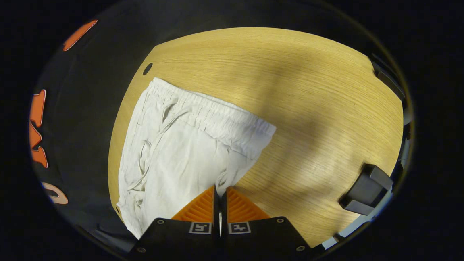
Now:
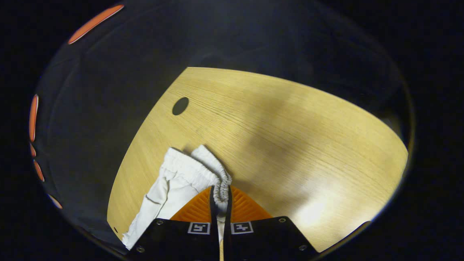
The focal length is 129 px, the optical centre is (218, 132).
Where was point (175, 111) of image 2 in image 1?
[145, 74]
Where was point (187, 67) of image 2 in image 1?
[155, 46]
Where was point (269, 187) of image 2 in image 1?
[190, 85]
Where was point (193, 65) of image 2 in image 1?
[159, 43]
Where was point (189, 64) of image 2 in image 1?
[156, 44]
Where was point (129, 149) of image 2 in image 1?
[117, 116]
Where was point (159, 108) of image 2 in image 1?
[136, 78]
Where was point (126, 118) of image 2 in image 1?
[113, 91]
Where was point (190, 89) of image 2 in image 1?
[154, 58]
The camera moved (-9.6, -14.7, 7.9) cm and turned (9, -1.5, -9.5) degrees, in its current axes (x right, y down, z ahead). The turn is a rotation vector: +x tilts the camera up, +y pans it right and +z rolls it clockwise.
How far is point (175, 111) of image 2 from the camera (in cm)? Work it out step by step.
In image 1: (145, 74)
Lens distortion: too large to triangulate
Depth by eye ≈ 32.0 cm
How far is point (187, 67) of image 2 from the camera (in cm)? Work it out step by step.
In image 1: (155, 46)
Lens distortion: too large to triangulate
Depth by eye ≈ 41.5 cm
